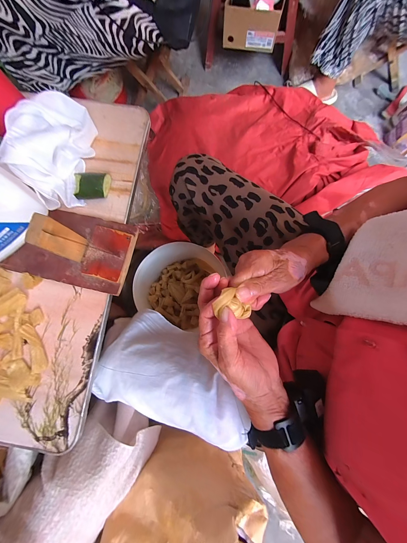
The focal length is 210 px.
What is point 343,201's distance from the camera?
61.6 cm

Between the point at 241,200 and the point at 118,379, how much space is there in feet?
1.205

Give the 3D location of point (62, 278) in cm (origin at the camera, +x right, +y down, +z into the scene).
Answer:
(-22.8, 1.2, 34.6)

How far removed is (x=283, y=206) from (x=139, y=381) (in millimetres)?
387

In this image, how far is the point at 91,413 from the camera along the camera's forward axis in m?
0.423

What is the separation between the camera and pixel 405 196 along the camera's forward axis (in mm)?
276

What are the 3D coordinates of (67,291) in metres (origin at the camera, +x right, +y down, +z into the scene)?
(-0.226, 0.034, 0.356)

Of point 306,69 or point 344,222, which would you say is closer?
point 344,222

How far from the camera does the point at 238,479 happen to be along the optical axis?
40.6 centimetres

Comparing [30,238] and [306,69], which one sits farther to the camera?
[306,69]

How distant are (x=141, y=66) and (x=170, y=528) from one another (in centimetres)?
127.2

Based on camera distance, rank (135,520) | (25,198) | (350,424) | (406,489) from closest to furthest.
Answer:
(406,489), (350,424), (25,198), (135,520)

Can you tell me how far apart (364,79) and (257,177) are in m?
0.959

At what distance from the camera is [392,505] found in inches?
7.11

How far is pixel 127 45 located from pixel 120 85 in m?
0.414

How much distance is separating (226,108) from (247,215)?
1.831ft

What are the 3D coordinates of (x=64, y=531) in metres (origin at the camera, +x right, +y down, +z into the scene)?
(-0.213, 0.397, 0.320)

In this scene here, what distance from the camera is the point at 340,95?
3.479 ft

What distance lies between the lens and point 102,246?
1.124 ft

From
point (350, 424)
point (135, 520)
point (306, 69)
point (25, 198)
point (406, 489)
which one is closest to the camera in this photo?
point (406, 489)

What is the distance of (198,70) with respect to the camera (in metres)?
1.087

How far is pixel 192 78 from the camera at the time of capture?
107.6cm

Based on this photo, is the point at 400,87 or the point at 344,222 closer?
the point at 344,222
